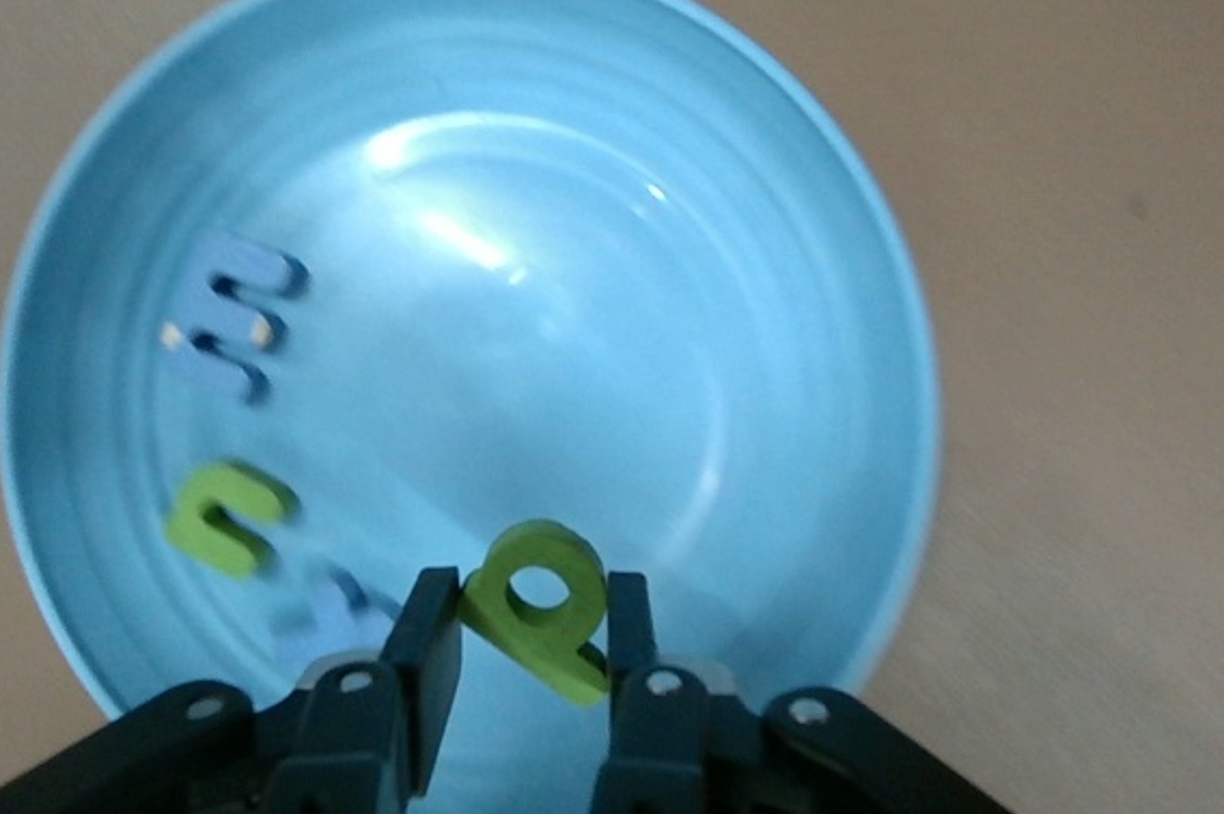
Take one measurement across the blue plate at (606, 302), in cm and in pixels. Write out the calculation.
Physical span ≈ 19.3 cm
Edges: (3, 333), (923, 315)
Span in pixels = √((923 − 3)² + (333 − 315)²) = 920 px
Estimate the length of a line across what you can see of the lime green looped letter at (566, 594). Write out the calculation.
Physical span ≈ 2.4 cm
Edges: (517, 662), (596, 554)
Span in pixels = √((596 − 517)² + (662 − 554)²) = 134 px
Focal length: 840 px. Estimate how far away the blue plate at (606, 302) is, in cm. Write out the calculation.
Depth = focal length × physical span / span in pixels = 840 × 19.3 / 920 = 17.6 cm
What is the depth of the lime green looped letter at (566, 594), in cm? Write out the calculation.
Depth = focal length × physical span / span in pixels = 840 × 2.4 / 134 = 15.0 cm
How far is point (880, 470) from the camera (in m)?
0.177
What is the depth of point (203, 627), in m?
0.194
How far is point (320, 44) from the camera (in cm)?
18.3
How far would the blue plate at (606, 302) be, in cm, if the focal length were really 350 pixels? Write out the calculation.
Depth = focal length × physical span / span in pixels = 350 × 19.3 / 920 = 7.3 cm
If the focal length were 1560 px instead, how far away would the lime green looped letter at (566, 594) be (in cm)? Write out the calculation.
Depth = focal length × physical span / span in pixels = 1560 × 2.4 / 134 = 27.9 cm
